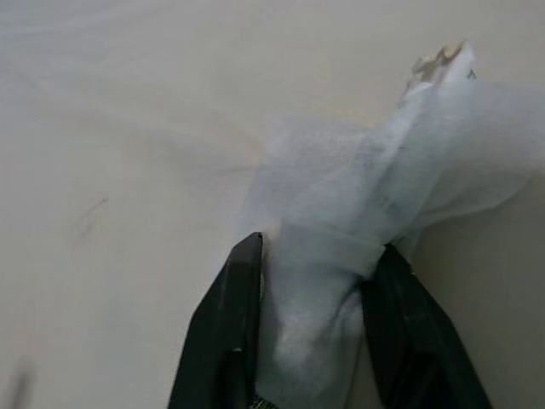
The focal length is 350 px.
Query: How far back from the lens is pixel (331, 135)?
Result: About 109 millimeters
Query: Pixel (504, 204) or pixel (438, 367), farther from camera?
Result: Pixel (504, 204)
Query: How far is pixel (266, 318) from where the picture was taken?
Result: About 80 millimeters
Query: Determine whether pixel (374, 320) is positioned at a distance of less than 120 millimeters from the camera. (yes/no)
Result: Yes
Query: How far away does pixel (349, 287) sit from the point where this was shot?
Result: About 79 millimeters
Query: is pixel (376, 393) further away than 46 millimeters from cam
(yes/no)
Result: Yes
Query: Please determine how far apart pixel (504, 204) and pixel (349, 287) are.
Result: About 43 millimeters
